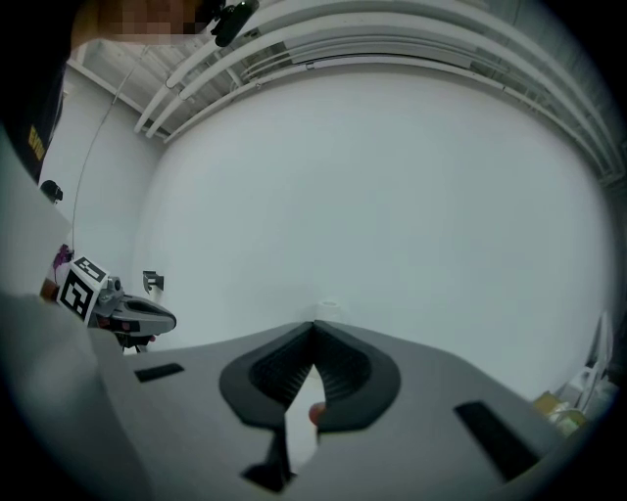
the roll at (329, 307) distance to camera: 39 centimetres.
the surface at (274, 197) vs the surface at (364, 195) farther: The surface at (274, 197).
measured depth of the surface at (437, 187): 35 centimetres.
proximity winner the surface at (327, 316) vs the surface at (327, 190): The surface at (327, 316).
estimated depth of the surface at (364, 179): 42 centimetres.
